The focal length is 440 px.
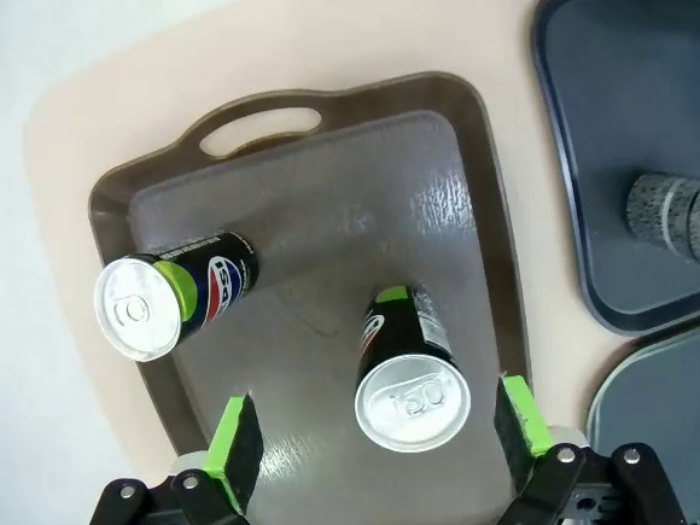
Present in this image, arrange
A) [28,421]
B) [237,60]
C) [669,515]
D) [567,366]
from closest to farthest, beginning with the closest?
[669,515], [237,60], [567,366], [28,421]

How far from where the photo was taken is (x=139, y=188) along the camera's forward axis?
0.298 metres

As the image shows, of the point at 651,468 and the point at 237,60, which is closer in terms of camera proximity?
the point at 651,468

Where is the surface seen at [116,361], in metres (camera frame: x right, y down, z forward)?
(-0.206, 0.087, 0.342)

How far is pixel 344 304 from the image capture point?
30.4 centimetres

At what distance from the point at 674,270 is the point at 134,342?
0.365 m

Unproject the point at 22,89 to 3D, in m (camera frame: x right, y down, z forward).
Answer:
(-0.298, -0.159, 0.297)

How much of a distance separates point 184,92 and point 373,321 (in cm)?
20.8

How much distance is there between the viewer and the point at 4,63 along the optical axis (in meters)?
0.293

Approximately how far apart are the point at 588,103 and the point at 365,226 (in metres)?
0.178

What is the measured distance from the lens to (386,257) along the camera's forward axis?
293 mm

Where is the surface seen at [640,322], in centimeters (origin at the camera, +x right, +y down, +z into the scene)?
(22.4, 4.6, 28.3)

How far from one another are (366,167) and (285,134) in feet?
0.190

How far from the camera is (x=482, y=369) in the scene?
0.306m

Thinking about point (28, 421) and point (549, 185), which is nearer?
point (549, 185)

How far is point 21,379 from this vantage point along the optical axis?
0.371 m

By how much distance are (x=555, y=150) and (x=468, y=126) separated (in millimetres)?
64

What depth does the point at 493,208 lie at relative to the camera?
0.878 ft

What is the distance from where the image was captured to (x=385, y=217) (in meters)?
0.288

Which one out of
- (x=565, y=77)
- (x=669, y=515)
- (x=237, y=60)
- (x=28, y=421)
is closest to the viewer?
(x=669, y=515)

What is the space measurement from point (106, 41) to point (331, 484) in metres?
0.414

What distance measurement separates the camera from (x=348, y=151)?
280mm

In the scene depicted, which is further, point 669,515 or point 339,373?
point 339,373
